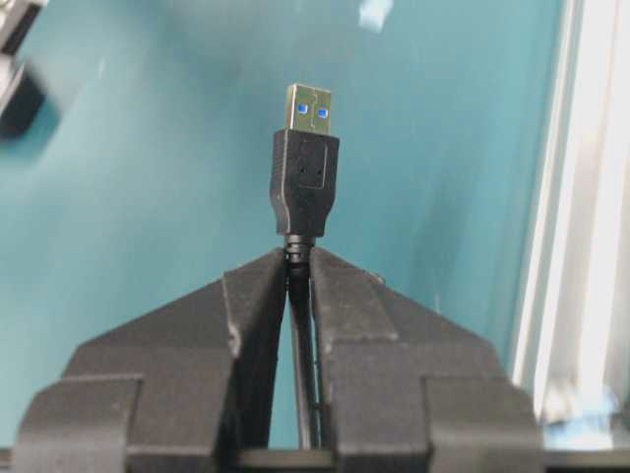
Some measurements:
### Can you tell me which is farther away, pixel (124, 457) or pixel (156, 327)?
pixel (156, 327)

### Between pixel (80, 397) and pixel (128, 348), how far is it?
10 mm

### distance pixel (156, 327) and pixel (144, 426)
23 mm

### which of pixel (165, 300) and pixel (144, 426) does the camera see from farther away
pixel (165, 300)

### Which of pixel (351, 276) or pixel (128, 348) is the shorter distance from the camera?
pixel (128, 348)

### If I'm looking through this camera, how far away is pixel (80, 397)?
69 mm

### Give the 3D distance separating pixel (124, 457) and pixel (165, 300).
163 mm

